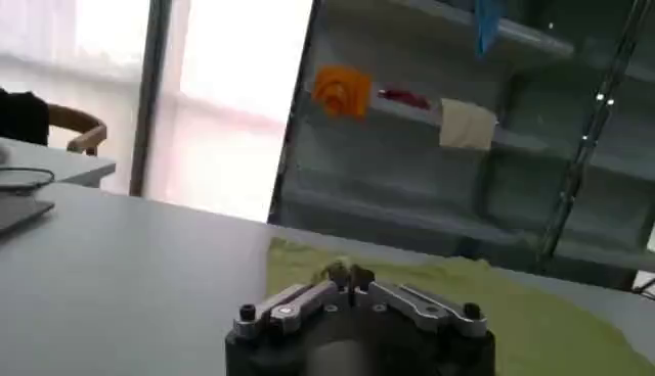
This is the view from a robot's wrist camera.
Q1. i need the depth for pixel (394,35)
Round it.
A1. about 1.4 m

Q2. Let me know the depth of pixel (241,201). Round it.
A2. about 1.7 m

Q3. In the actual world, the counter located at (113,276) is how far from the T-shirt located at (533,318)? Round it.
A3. about 0.5 m

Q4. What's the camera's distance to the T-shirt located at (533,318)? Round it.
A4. about 0.5 m

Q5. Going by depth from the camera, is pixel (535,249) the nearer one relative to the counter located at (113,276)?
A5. no

